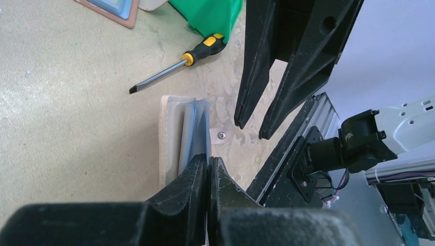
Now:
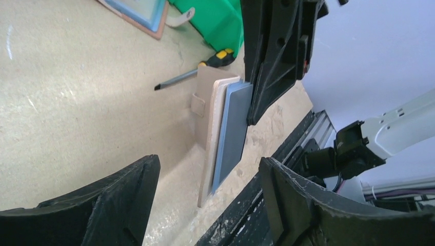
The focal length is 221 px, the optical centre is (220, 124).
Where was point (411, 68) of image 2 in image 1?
[422, 42]
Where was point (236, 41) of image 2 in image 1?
[226, 24]
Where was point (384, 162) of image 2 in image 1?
[396, 157]
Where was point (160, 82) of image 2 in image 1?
[136, 83]
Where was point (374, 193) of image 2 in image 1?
[378, 177]
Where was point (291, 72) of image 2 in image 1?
moved
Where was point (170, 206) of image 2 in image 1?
hidden
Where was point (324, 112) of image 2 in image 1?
[325, 94]
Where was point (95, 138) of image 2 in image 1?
[53, 166]
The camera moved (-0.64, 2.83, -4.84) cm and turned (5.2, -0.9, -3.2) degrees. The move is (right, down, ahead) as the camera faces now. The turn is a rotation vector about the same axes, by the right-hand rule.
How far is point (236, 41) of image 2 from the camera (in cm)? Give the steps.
Same point in image 1: (226, 24)
Lens distortion: small
Corrected for the turn = (226, 24) rotated by (-5.2, 0.9, 3.2) degrees = (234, 48)
Parallax in y = 48 - 41 = 7 px, too small to triangulate
Estimated depth ≈ 38.8 cm
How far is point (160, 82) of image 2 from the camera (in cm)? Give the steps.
Same point in image 1: (136, 83)
Lens distortion: small
Corrected for the turn = (136, 83) rotated by (-5.2, 0.9, 3.2) degrees = (143, 99)
Parallax in x = 143 - 160 = -17 px
Pixels from centre = 143 - 220 = -77 px
Depth = (focal length · move right - pixels from centre · move ahead) / parallax = (221 · (-0.64) - (-77) · (-4.84)) / (-17) = (-141.44 - 372.68) / (-17) = -514.12 / (-17) = 30.2 cm
